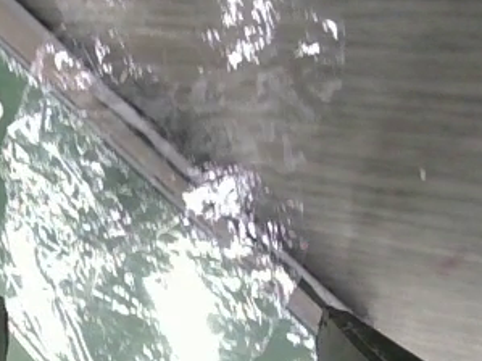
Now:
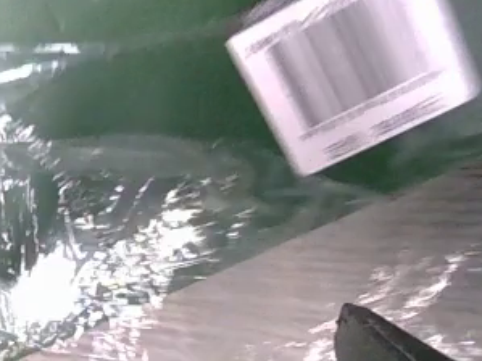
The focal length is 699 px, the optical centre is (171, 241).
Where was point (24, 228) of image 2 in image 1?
moved
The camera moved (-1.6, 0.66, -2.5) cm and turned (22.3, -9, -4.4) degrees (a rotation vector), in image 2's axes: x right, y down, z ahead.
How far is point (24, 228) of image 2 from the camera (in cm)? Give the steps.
Same point in image 1: it moved, so can't triangulate
Depth: about 14.9 cm
